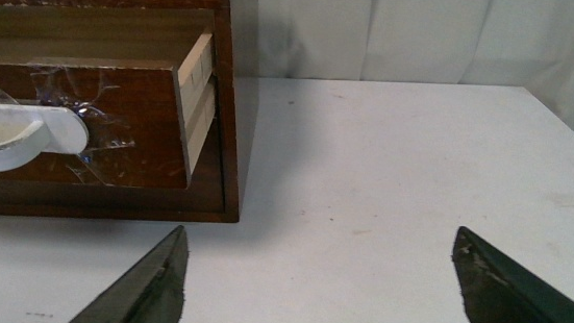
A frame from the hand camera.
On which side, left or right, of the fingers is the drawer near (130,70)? left
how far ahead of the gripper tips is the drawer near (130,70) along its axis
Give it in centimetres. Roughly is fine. 12
